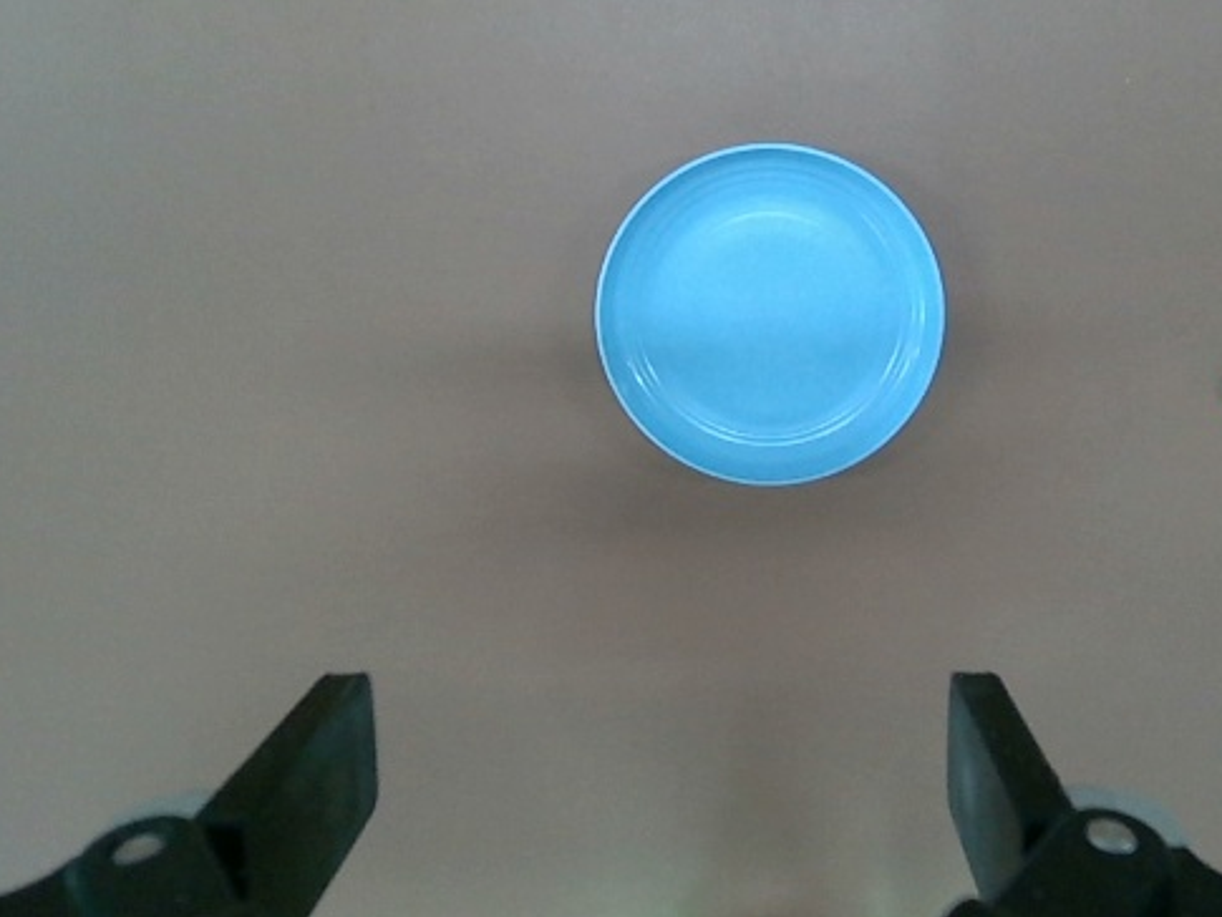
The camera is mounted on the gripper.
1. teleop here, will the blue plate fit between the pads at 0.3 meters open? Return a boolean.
true
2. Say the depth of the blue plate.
0.567 meters
